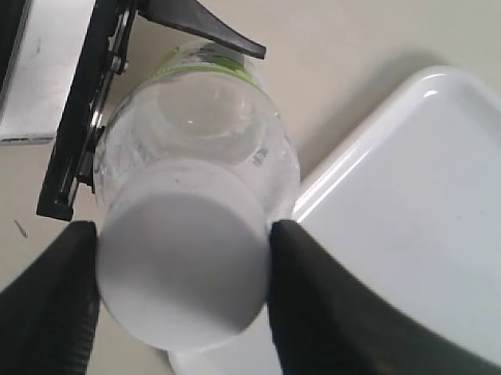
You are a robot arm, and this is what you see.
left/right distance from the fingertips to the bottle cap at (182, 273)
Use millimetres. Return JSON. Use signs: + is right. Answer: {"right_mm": -1}
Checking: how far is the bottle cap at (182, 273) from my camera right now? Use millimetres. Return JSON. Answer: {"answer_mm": 100}
